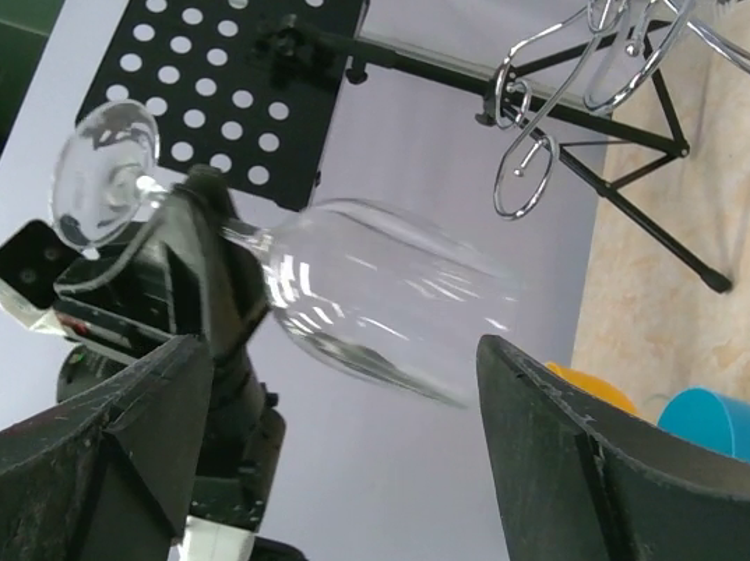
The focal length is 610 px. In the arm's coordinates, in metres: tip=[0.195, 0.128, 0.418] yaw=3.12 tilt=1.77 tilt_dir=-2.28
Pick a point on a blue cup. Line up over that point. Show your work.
Blue cup: at (714, 420)
Where the gripper would land: right of the picture
Gap right in the picture ≈ -0.037 m
Gap up in the picture ≈ 0.201 m
Picture right, in the arm's axes = (cos(yaw), sin(yaw)) = (cos(3.12), sin(3.12)) = (-1.000, 0.022)
Picture up, in the arm's axes = (-sin(yaw), cos(yaw)) = (-0.022, -1.000)
Move = gap right × picture right + gap up × picture up = -0.037 × (-1.000, 0.022) + 0.201 × (-0.022, -1.000) = (0.033, -0.202) m
Goal = tip + move = (0.195, 0.128) + (0.033, -0.202) = (0.228, -0.074) m
Length of the move = √(0.033² + (-0.202)²) = 0.205 m
Lined up already (within 0.02 m)? 0.205 ≥ 0.02, so no
